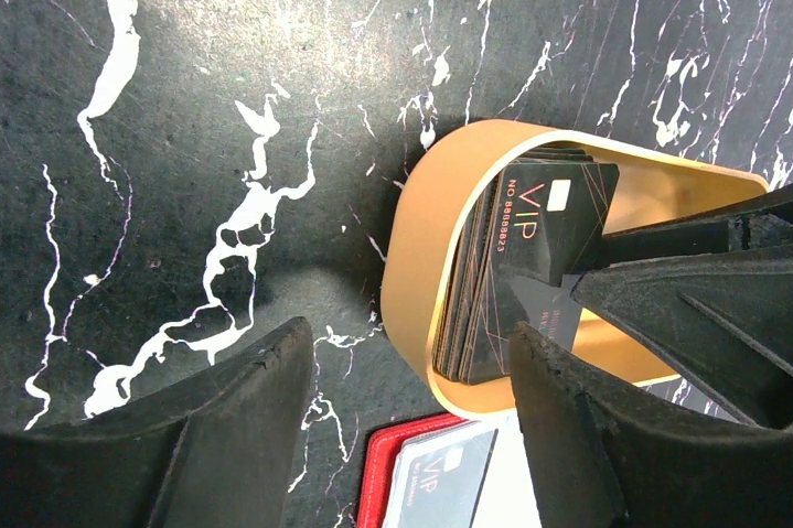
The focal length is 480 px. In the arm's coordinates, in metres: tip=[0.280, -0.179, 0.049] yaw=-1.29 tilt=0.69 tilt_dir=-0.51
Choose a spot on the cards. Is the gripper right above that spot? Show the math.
Cards: at (529, 254)
Spot straight below the gripper: (408, 325)
Gap right in the picture ≈ 0.052 m
Gap up in the picture ≈ 0.013 m
Picture right, in the arm's axes = (cos(yaw), sin(yaw)) = (cos(-1.29), sin(-1.29)) = (0.277, -0.961)
Picture up, in the arm's axes = (-sin(yaw), cos(yaw)) = (0.961, 0.277)
Move = gap right × picture right + gap up × picture up = 0.052 × (0.277, -0.961) + 0.013 × (0.961, 0.277) = (0.027, -0.046) m
Goal = tip + move = (0.280, -0.179) + (0.027, -0.046) = (0.307, -0.225) m
Distance to move = √(0.027² + (-0.046)²) = 0.053 m
Lined up (within 0.02 m)? 0.053 ≥ 0.02, so no
